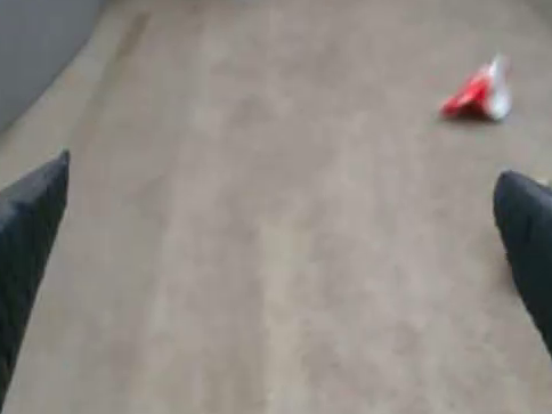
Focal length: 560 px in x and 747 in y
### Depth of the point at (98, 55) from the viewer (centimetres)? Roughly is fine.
119

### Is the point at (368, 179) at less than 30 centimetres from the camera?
no

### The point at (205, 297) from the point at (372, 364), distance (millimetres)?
206

